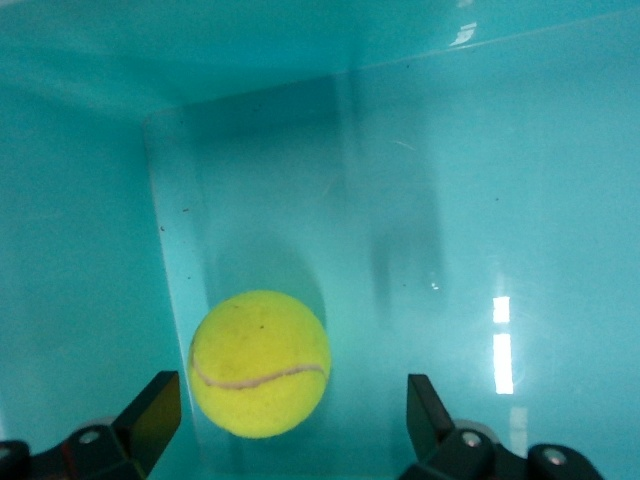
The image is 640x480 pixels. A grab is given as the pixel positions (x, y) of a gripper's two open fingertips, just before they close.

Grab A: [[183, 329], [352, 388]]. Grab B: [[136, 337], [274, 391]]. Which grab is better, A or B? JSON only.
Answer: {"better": "A", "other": "finger_hits_object"}

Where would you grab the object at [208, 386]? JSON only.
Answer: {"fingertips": [[197, 292], [337, 416]]}

